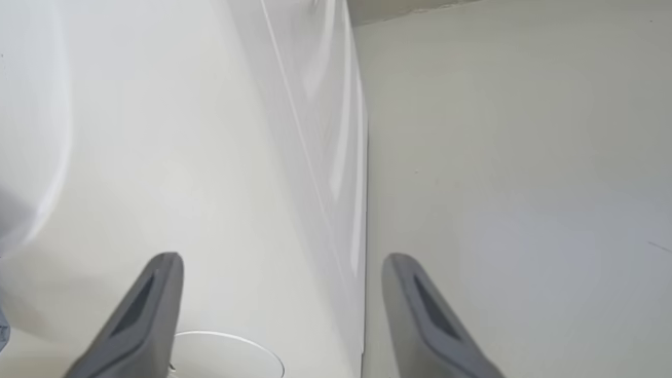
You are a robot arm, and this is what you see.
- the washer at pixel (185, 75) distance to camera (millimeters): 207
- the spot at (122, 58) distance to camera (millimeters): 202
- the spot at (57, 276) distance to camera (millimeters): 319
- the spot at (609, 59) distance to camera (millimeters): 689
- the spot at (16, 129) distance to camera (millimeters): 252
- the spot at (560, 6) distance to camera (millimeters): 797
